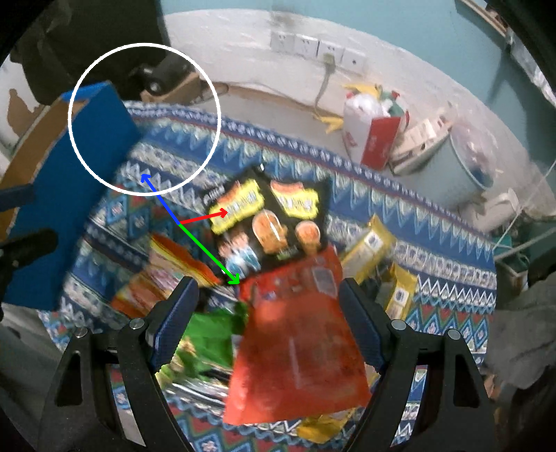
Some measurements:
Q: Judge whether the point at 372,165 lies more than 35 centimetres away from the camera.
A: yes
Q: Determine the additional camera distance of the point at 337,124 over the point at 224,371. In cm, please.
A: Around 58.7 centimetres, I think.
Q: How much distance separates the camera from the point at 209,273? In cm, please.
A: I'd say 19.2 centimetres.
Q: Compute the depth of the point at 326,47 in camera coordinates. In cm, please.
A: 51.0 centimetres.
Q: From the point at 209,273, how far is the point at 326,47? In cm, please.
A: Estimated: 74.8 centimetres.
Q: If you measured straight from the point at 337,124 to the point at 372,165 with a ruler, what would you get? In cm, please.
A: I get 23.8 centimetres.
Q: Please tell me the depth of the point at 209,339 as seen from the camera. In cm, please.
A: It's about 15.4 centimetres away.
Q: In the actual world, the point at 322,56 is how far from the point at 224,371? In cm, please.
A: Roughly 83.9 centimetres.
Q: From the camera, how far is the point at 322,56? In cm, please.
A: It's about 54.7 centimetres away.
